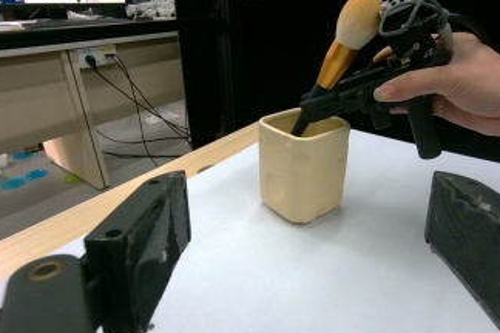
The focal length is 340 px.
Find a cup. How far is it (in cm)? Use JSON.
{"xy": [301, 161], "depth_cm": 33.8}
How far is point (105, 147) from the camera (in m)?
2.07
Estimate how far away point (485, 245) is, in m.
0.08
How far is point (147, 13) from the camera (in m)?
1.68
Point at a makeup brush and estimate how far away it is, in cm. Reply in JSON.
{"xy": [358, 20], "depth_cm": 31.6}
